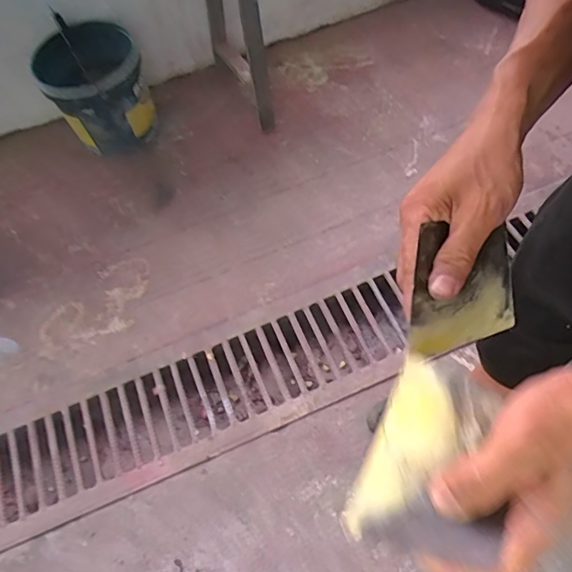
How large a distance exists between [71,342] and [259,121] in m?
0.97

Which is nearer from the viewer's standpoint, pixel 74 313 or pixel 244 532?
pixel 244 532

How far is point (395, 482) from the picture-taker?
293 millimetres

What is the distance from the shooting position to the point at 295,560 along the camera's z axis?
103.2 cm

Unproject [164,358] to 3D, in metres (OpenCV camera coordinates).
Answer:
(-0.330, 0.198, 1.286)

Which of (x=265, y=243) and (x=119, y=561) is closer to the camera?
(x=119, y=561)

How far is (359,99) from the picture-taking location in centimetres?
170.5

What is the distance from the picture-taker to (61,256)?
1489mm

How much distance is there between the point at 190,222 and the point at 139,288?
267mm

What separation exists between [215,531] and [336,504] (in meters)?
0.29

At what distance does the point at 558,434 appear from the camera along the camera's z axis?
0.25m

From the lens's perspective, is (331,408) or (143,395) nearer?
(331,408)

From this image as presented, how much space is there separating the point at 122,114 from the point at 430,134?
1.00 metres

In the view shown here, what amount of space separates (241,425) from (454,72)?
1.47m

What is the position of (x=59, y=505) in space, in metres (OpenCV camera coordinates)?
(-0.548, 0.530, 1.128)

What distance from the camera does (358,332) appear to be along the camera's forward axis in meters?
1.33

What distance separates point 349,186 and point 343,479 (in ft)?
2.82

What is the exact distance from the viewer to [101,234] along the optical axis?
1.54 m

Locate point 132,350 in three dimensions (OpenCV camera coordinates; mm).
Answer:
(-422, 177, 1296)

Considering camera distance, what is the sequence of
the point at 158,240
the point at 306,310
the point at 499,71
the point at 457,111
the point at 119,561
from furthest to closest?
the point at 457,111 > the point at 158,240 > the point at 306,310 > the point at 119,561 > the point at 499,71

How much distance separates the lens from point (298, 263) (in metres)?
1.36

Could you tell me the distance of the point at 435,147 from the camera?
1.56m

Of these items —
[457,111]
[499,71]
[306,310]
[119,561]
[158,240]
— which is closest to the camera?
[499,71]
